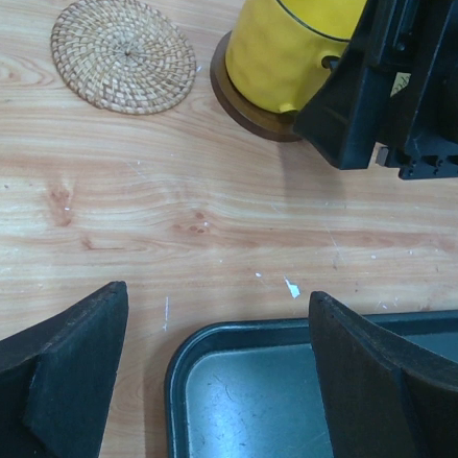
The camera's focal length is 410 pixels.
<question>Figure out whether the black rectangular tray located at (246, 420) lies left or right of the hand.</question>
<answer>Right.</answer>
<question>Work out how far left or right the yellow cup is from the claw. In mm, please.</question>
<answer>39 millimetres to the right.</answer>
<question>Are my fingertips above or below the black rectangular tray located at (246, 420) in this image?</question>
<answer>Above.</answer>
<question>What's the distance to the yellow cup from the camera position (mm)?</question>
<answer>255 millimetres.</answer>
